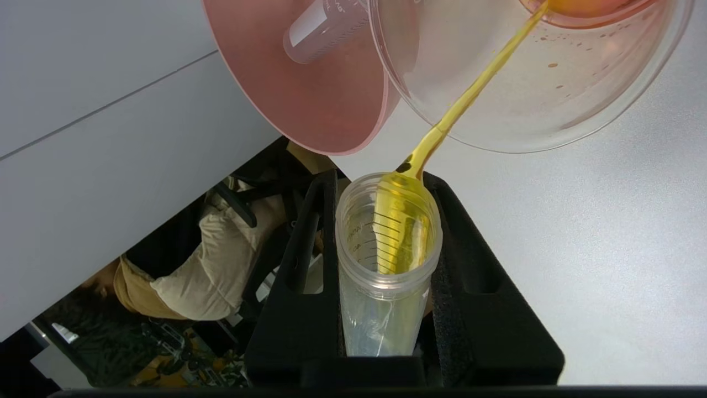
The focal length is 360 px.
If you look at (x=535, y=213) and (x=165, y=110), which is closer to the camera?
(x=535, y=213)

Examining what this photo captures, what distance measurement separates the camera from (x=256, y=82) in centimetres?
26.5

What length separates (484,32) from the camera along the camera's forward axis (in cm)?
20.5

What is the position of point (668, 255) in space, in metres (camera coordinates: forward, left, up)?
(0.212, -0.191, -0.036)

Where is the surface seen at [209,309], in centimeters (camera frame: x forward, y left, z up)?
(103.1, 40.8, -33.0)

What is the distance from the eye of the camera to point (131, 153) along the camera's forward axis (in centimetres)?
42.3

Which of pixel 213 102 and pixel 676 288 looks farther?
pixel 213 102

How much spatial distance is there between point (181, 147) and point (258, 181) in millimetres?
519

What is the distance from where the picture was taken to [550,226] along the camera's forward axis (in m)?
0.256

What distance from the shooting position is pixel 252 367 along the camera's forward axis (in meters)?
0.066

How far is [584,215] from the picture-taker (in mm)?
233

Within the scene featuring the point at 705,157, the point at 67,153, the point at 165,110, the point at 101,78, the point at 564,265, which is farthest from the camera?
the point at 165,110

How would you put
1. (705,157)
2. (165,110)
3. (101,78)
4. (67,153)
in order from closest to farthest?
(705,157) → (101,78) → (67,153) → (165,110)

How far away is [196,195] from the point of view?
70.2cm

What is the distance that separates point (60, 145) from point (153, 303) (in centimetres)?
85.5

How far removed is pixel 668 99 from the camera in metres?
0.167

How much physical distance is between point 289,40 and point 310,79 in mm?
39

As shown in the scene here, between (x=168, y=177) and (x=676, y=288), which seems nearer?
(x=676, y=288)

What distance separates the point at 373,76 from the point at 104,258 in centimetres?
56.3

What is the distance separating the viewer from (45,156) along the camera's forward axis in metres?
0.322

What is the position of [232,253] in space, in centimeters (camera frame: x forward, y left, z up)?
(102.0, 33.7, -16.4)

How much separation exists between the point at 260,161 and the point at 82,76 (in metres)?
0.736

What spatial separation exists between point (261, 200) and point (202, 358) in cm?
168.5
